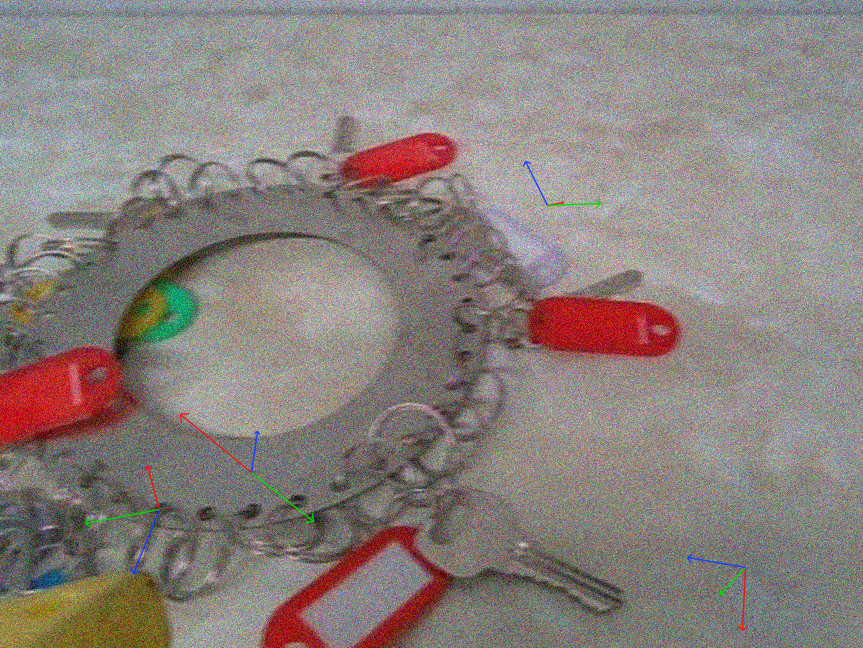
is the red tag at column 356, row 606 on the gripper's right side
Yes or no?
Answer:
No.
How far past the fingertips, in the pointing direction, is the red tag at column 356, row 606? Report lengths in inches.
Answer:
2.2 in in the pointing direction.
